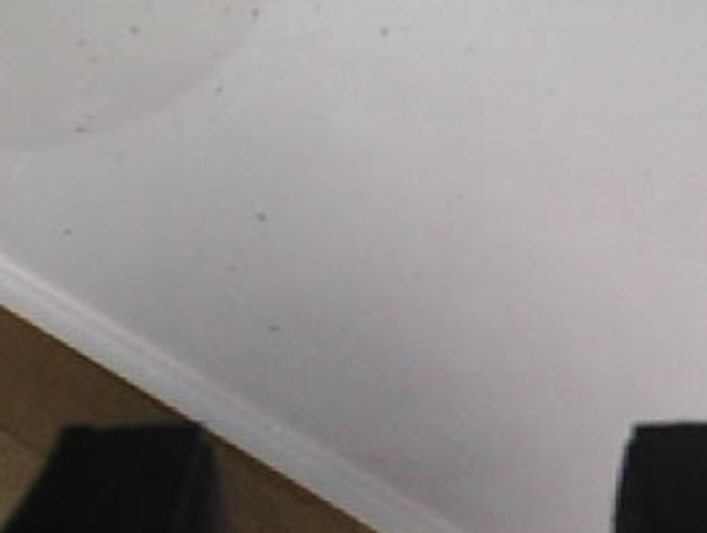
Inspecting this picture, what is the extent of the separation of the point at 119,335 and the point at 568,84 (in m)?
0.13

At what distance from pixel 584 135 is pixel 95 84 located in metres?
0.13

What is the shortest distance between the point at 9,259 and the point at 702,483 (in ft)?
0.82

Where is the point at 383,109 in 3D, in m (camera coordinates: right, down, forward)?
(0.008, -0.041, 0.341)

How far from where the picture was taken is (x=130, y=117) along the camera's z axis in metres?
0.34

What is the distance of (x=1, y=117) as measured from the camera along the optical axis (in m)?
0.34

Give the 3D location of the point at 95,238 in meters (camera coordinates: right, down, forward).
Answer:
(-0.063, -0.007, 0.327)

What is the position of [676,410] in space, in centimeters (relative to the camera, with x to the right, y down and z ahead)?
(7.7, 3.4, 31.7)

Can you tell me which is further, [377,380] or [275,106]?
[275,106]

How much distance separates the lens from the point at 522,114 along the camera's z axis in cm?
34.1

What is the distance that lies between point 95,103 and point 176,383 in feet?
0.25

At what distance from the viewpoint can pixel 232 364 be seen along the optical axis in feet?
1.04

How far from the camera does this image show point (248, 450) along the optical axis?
311 millimetres

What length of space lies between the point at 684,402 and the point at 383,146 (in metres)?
0.10

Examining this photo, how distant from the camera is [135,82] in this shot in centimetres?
34.0

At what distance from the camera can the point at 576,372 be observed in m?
0.32

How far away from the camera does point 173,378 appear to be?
1.038ft

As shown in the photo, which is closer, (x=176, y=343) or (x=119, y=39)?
(x=176, y=343)

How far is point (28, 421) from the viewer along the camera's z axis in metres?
1.03

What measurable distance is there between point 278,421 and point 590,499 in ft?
0.24

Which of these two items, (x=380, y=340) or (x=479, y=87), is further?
(x=479, y=87)
